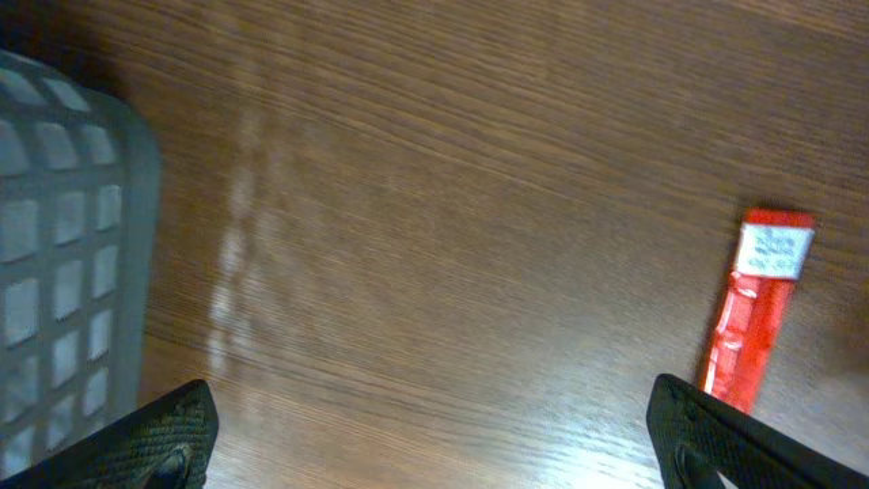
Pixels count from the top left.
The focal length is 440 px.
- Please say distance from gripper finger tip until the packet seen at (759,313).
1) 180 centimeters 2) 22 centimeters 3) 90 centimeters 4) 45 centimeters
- 2
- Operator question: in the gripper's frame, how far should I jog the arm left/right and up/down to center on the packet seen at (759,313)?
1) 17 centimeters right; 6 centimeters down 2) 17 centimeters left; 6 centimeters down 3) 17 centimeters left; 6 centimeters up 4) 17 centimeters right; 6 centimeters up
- 1
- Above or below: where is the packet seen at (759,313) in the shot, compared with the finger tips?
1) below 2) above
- 2
